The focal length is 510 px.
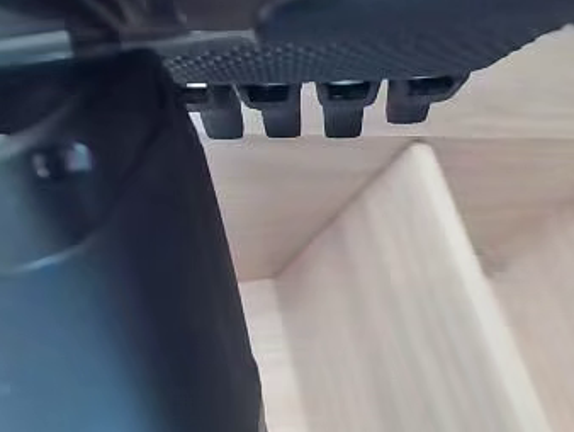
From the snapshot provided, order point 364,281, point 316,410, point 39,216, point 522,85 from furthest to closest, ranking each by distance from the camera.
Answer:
point 316,410, point 364,281, point 522,85, point 39,216

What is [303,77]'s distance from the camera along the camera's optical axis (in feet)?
0.251

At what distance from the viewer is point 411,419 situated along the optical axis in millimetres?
404

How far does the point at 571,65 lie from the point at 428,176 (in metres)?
0.121

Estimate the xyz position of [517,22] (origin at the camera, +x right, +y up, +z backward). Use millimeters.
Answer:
(27, 22, -59)

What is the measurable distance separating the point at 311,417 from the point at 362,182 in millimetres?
289

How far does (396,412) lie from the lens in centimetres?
42.4

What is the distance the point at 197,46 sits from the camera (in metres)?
0.066

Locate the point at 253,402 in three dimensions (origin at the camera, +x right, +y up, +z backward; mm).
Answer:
(-6, -31, -87)

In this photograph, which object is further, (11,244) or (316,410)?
(316,410)

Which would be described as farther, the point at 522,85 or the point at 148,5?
the point at 522,85

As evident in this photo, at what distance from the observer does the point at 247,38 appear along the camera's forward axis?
0.207 feet

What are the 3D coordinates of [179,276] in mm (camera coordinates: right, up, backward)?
(-13, -7, -63)

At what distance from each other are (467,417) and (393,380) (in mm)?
81

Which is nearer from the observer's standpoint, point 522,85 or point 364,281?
point 522,85

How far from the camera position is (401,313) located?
0.406 meters

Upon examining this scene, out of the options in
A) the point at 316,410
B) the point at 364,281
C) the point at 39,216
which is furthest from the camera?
the point at 316,410

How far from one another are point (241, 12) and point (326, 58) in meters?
0.016

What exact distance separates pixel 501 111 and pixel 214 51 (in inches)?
13.86

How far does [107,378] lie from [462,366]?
334 mm

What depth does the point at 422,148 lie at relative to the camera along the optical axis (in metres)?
0.384

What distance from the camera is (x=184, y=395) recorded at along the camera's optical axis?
0.065m

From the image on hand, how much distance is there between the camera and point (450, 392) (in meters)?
0.361
